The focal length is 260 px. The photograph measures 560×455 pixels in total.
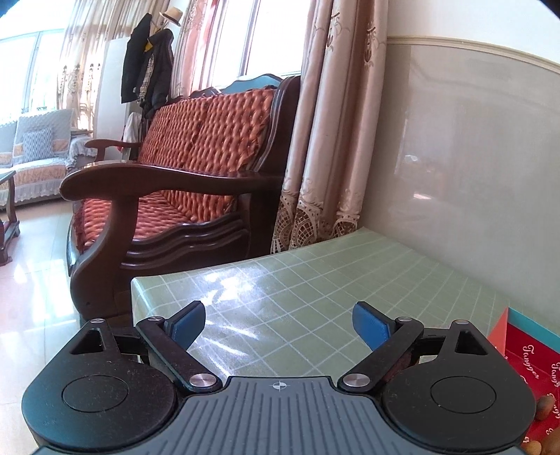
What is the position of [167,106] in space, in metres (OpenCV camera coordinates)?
(-0.739, -0.891, 1.451)

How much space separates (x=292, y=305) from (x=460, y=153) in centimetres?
50.2

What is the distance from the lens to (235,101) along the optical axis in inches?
33.19

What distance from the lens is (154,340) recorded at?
77 millimetres

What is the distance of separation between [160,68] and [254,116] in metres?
1.475

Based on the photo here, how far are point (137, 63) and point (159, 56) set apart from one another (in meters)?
0.234

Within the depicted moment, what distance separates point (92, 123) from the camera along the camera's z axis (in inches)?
83.72

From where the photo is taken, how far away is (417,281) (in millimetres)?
401

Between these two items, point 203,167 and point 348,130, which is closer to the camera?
point 348,130

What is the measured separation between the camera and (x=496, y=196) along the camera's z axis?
0.410 m

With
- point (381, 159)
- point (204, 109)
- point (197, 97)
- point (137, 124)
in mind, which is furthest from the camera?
point (137, 124)

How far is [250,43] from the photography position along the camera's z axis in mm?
1107

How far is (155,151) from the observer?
1.431 meters

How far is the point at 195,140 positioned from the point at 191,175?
1.984 ft

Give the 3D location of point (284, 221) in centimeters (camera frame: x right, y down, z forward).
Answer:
(1.3, -5.1, 66.9)

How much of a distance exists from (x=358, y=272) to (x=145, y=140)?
190.2 centimetres

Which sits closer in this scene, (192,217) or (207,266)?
(207,266)

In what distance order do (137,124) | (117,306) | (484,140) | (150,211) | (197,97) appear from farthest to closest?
1. (137,124)
2. (197,97)
3. (150,211)
4. (117,306)
5. (484,140)

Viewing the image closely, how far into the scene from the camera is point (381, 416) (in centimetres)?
4.7

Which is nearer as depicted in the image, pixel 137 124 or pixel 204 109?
pixel 204 109

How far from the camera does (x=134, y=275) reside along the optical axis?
0.543 m

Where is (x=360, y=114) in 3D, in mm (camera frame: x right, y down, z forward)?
(194, -305, 557)

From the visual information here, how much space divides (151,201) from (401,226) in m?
1.009
